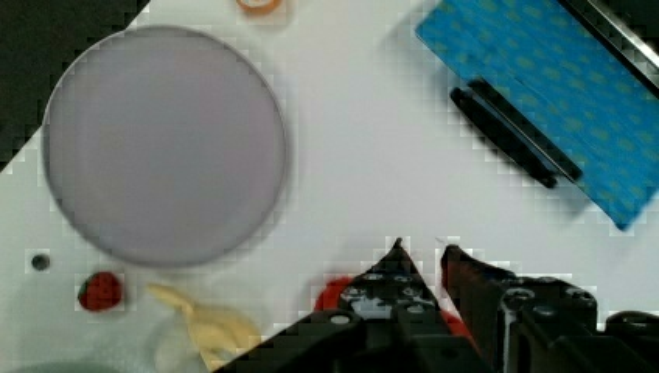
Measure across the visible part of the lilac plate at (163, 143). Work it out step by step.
Physical span ≈ 24.6 cm
Edge pixels: (76, 59), (252, 235)
Apparent span = √((252 − 76)² + (235 − 59)²) = 249 px
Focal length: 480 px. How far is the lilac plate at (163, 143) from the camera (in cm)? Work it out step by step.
Depth = focal length × physical span / apparent span = 480 × 24.6 / 249 = 47.4 cm
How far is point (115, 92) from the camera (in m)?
0.477
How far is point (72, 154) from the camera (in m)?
0.479
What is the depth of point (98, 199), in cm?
48.2
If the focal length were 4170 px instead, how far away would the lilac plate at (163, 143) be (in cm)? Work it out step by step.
Depth = focal length × physical span / apparent span = 4170 × 24.6 / 249 = 412.0 cm
